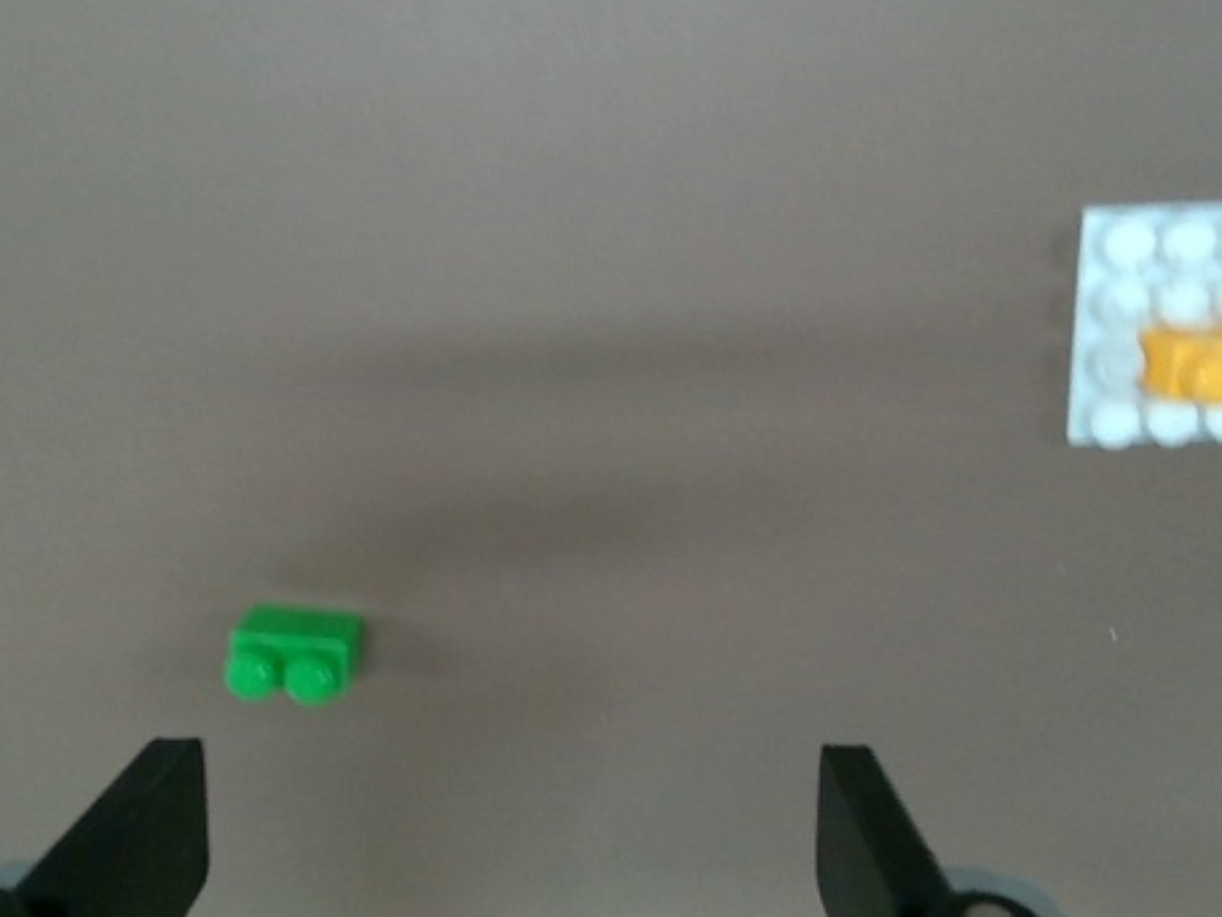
Cutting the photo along a vertical line between the yellow block at column 1191, row 363 and the green block at column 296, row 650, which half, right or left, would the green block at column 296, row 650 end up in? Answer: Left.
To crop the yellow block at column 1191, row 363 out of the photo while keeping the green block at column 296, row 650, which edge should you trim from: bottom or top? Answer: Top.
Trimming the picture strip by strip from its bottom, does the green block at column 296, row 650 survive longer than the yellow block at column 1191, row 363? Answer: No.
Seen from the camera, does reaching the yellow block at column 1191, row 363 from its right put the hand between the green block at column 296, row 650 and the yellow block at column 1191, row 363? Answer: No.
